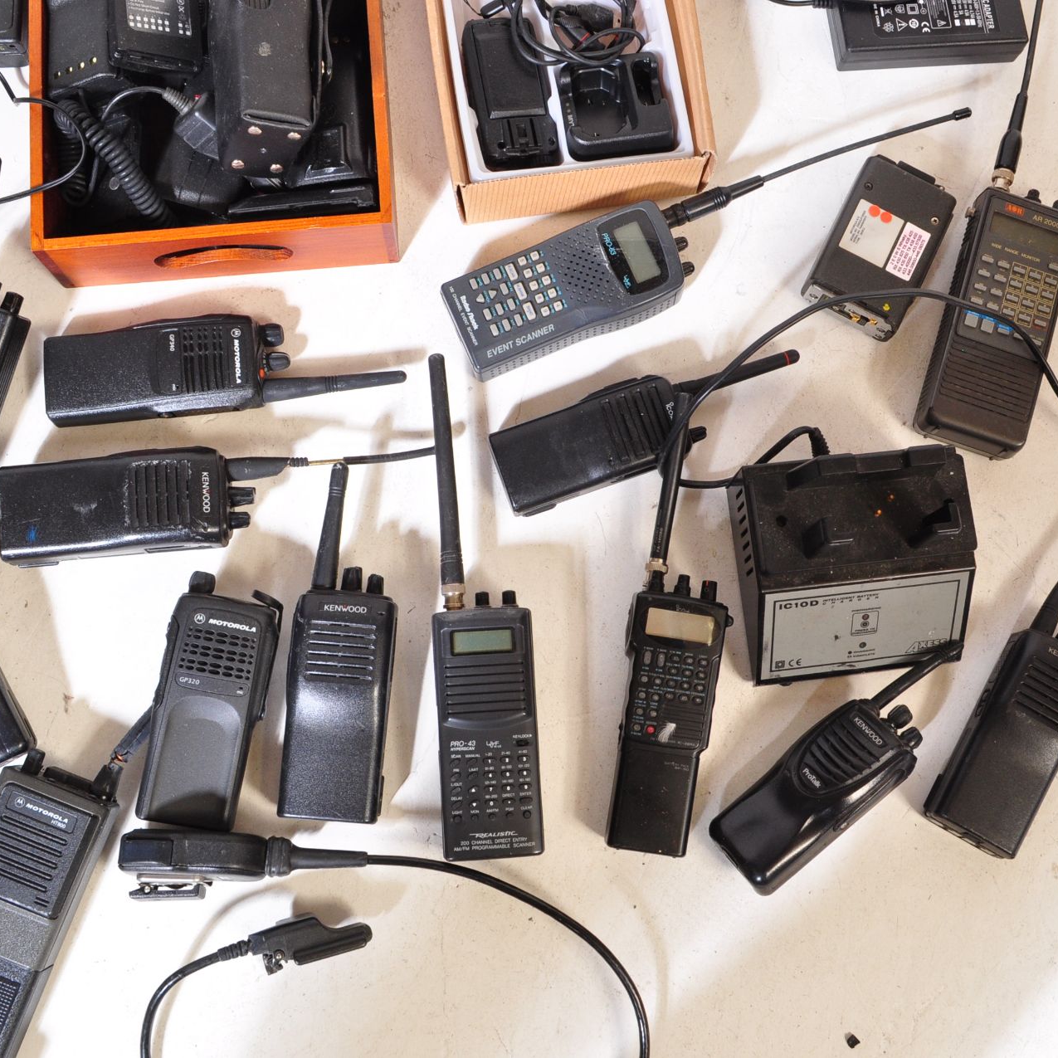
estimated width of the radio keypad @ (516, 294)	4.8 cm
